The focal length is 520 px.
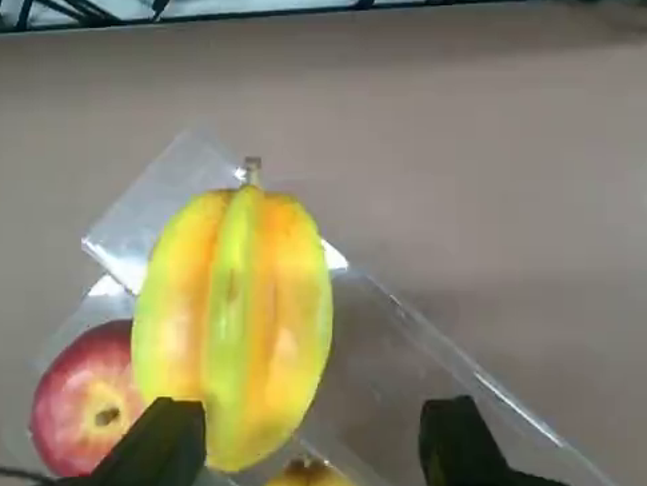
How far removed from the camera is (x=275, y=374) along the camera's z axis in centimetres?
17.5

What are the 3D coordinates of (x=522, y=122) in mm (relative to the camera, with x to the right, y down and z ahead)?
(150, -91, 381)

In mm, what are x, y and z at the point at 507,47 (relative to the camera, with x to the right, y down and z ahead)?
(140, -148, 384)

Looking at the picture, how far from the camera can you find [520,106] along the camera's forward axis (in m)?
0.382

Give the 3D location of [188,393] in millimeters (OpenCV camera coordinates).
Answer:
(-44, 50, 173)

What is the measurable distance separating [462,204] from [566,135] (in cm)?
9.6

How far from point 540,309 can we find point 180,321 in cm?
29.0

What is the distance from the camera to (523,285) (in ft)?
1.231

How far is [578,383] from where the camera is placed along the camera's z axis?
37.1 cm

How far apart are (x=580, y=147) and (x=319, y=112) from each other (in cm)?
19.9

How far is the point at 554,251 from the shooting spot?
0.376 m

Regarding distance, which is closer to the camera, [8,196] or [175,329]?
[175,329]

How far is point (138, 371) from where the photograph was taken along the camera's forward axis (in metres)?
0.184

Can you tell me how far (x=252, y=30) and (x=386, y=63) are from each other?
4.03 inches

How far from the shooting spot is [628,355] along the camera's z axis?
14.61 inches

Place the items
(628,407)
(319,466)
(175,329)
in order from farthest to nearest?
(628,407) → (319,466) → (175,329)

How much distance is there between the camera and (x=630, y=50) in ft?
1.256

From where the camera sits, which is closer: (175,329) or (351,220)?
(175,329)

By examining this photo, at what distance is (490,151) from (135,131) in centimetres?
26.3

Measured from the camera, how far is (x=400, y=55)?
385 millimetres

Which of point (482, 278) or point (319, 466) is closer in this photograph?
point (319, 466)

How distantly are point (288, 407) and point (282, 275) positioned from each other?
0.046 metres

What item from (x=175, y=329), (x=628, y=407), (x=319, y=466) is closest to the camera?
(x=175, y=329)
